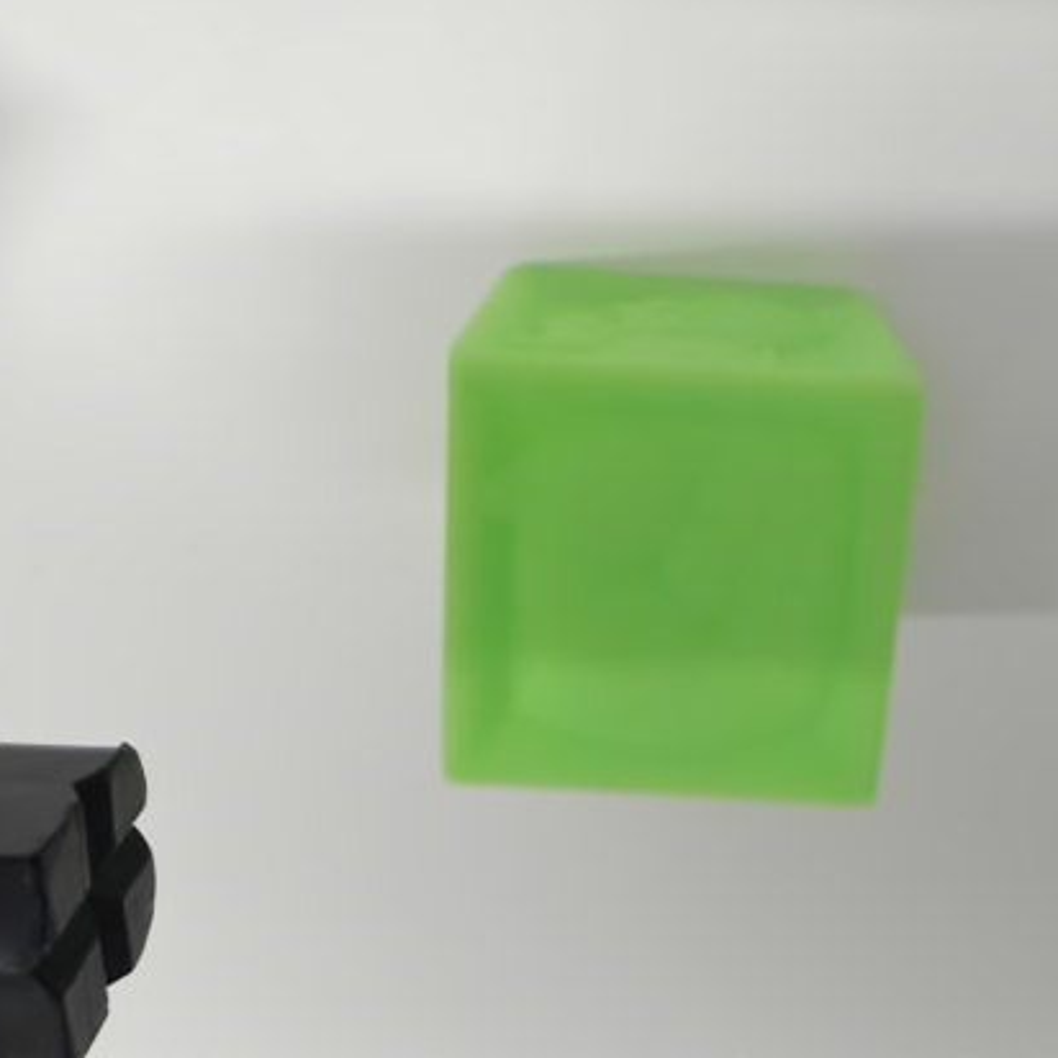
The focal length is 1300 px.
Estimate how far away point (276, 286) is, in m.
0.19
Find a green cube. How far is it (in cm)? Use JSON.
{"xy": [684, 453], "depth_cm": 14.6}
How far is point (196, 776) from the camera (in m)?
0.22
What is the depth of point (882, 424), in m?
0.15
